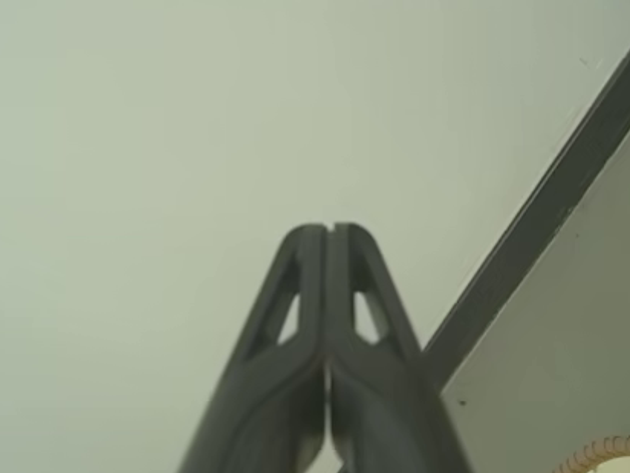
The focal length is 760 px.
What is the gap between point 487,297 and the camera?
28.94 inches

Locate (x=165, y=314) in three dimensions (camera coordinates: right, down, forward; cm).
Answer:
(-13.4, 7.0, 69.3)

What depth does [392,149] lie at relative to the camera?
0.627m

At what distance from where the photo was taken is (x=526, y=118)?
62.8 centimetres

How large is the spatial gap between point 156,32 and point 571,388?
1.466 feet

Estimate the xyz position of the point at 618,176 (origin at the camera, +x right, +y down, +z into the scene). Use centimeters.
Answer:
(27.0, -5.4, 64.8)

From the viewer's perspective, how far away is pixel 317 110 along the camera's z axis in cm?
59.5

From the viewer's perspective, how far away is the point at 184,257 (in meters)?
0.660

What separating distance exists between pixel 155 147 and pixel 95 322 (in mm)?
188

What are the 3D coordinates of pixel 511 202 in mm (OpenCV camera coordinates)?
(182, -32, 678)

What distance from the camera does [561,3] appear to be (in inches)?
22.48

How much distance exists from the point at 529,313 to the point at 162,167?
0.367 metres

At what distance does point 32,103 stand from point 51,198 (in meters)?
0.083

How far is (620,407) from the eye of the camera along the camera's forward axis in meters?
0.591

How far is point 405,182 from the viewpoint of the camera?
2.127 feet

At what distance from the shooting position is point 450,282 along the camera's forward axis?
0.725 m
